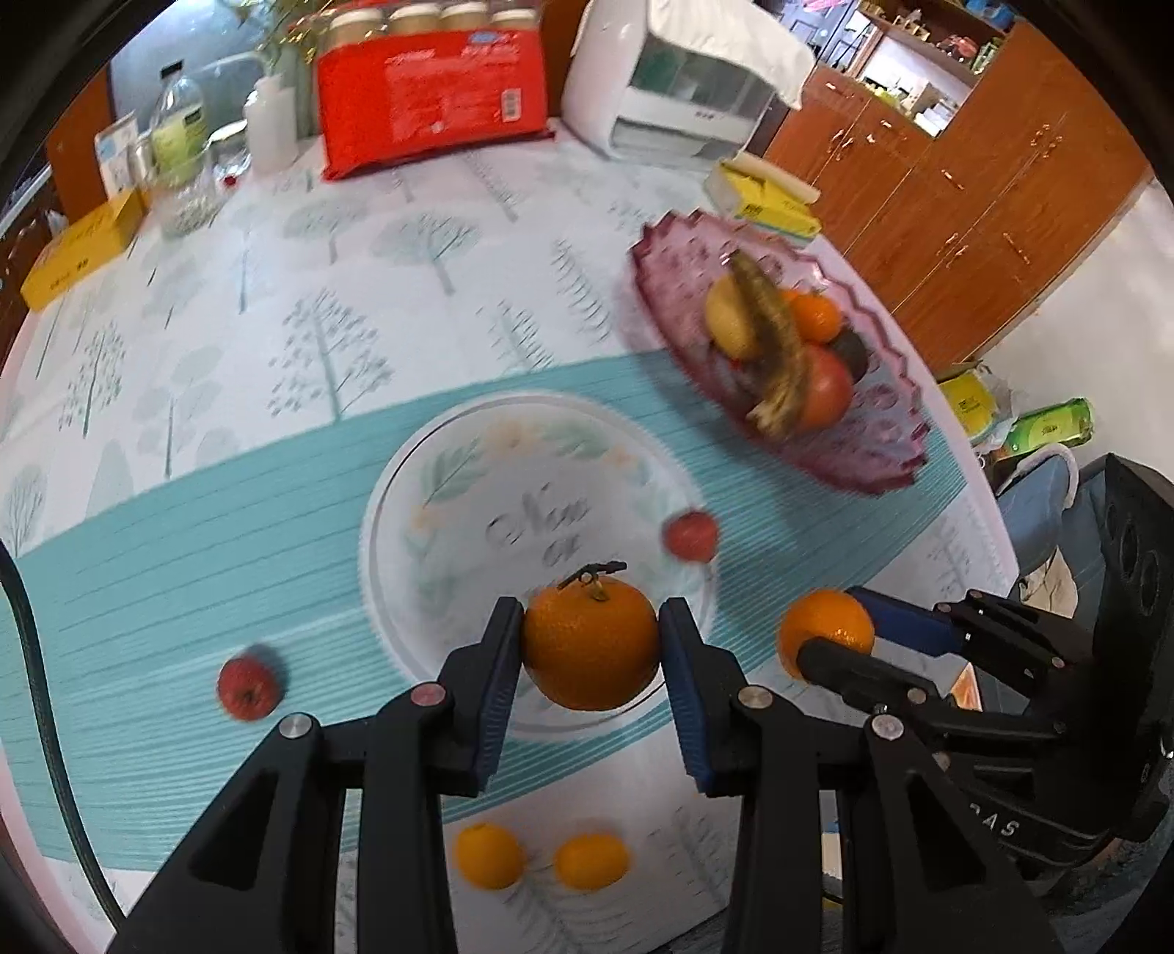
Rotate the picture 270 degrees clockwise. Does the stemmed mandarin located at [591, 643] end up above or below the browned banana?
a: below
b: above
a
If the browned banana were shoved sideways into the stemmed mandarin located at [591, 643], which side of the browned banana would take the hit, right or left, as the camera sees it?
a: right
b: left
b
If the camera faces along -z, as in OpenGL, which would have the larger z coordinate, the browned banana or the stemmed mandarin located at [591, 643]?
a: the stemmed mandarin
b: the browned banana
a
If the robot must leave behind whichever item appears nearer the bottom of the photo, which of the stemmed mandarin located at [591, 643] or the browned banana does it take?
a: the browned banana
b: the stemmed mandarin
a
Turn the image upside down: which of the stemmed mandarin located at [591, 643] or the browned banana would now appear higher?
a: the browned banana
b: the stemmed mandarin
b
